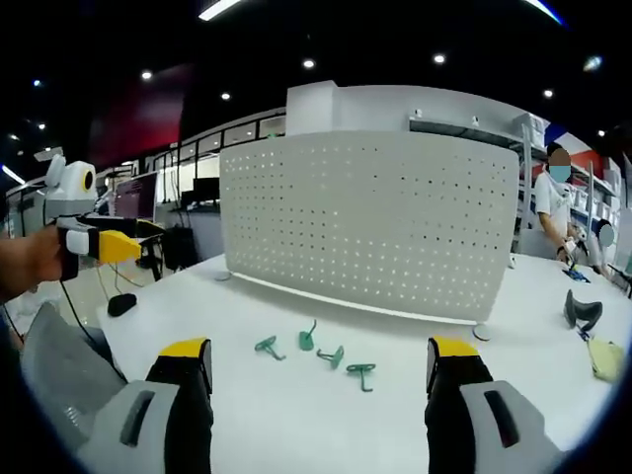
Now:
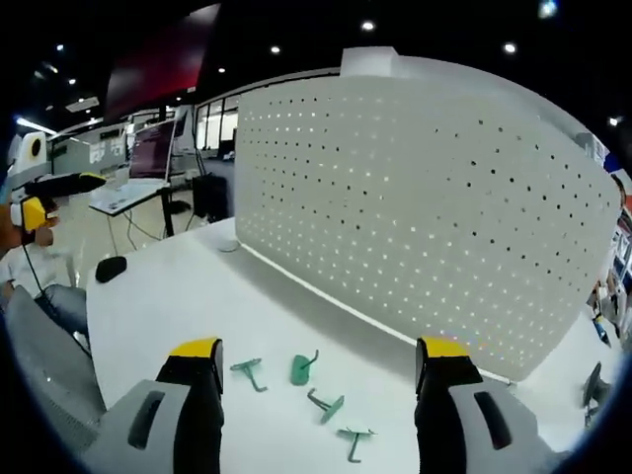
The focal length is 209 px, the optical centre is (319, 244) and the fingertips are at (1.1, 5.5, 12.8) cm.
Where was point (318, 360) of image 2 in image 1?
[316, 328]
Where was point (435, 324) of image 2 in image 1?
[406, 293]
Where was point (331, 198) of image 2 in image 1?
[302, 222]
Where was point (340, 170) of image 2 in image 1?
[302, 200]
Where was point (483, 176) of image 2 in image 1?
[413, 185]
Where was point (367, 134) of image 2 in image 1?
[320, 173]
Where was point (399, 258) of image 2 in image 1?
[367, 251]
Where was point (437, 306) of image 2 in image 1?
[403, 279]
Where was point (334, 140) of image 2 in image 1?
[294, 180]
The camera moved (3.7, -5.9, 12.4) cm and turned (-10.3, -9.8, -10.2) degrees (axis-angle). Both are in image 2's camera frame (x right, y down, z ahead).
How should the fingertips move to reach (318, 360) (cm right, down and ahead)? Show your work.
Match in image 1: (316, 328)
Lens distortion: too large to triangulate
Estimated depth: about 25.7 cm
Right of the camera: about -0.1 cm
Down from the camera: about 16.0 cm
From the fingertips = (right, down, depth) - fingertips = (-0.1, 16.0, 25.7) - (1.1, 5.5, 12.8) = (-1.2, 10.5, 12.9) cm
Between the fingers? no
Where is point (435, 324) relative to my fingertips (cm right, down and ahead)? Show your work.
Match in image 1: (406, 293)
Lens distortion: too large to triangulate
Estimated depth: about 26.0 cm
Right of the camera: about 17.4 cm
Down from the camera: about 11.9 cm
From the fingertips = (right, down, depth) - fingertips = (17.4, 11.9, 26.0) - (1.1, 5.5, 12.8) = (16.3, 6.4, 13.2) cm
Between the fingers? no
